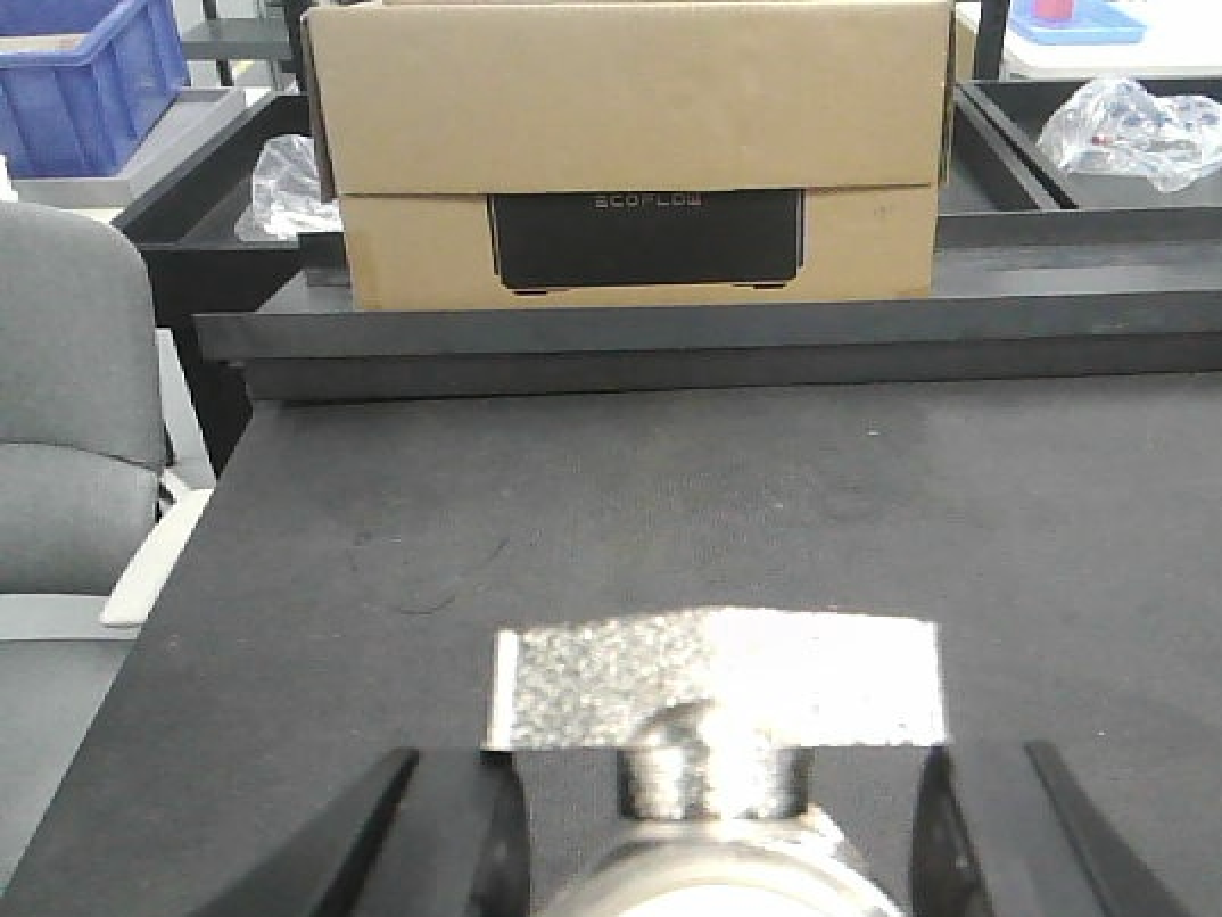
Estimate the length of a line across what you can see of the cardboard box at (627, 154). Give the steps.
Real size ≈ 47.2 cm
Opposite edges: (328, 154), (940, 154)
Size in the image = 940 - 328 = 612 px
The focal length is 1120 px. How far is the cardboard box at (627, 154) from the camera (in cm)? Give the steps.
Distance from the camera = focal length × real size / size in the image = 1120 × 47.2 / 612 = 86.4 cm
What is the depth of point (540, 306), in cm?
92.8
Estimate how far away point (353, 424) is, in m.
0.918
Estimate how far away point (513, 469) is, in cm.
85.9
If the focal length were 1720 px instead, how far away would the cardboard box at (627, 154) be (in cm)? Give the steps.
Distance from the camera = focal length × real size / size in the image = 1720 × 47.2 / 612 = 132.7 cm
